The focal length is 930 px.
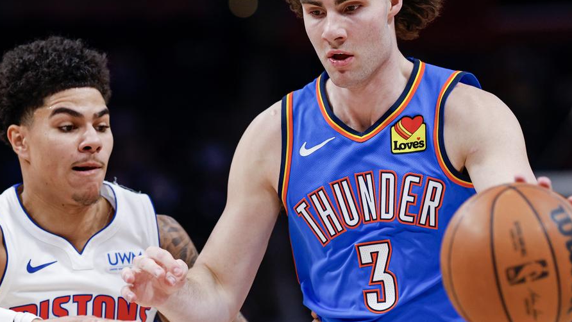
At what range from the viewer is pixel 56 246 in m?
3.54

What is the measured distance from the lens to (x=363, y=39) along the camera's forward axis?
3.04m

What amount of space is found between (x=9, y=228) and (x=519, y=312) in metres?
1.97

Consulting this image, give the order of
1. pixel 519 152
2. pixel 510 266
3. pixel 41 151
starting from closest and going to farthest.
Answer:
pixel 510 266, pixel 519 152, pixel 41 151

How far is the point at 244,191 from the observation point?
11.1 feet

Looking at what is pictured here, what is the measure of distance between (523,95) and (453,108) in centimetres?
1130

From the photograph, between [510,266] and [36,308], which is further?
[36,308]

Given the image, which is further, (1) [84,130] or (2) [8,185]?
(2) [8,185]

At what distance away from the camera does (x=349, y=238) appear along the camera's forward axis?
3130 mm

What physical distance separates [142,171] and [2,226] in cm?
949

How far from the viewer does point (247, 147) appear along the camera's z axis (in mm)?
3379

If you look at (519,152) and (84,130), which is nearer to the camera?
(519,152)

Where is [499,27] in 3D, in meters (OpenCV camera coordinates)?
(3.32, -2.06, 14.45)

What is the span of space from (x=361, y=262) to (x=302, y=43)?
37.4 ft

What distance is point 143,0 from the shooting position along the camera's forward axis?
615 inches

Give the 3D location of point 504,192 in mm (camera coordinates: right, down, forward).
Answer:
(604, 86, 2590)

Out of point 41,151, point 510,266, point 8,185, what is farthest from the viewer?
point 8,185

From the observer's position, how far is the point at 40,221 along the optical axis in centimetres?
359

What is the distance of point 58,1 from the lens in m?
15.6

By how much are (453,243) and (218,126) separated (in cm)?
1170

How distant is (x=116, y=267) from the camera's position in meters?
3.58

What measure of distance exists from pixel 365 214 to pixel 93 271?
1.11 meters

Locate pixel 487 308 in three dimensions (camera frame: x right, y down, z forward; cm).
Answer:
(54, 40, 254)
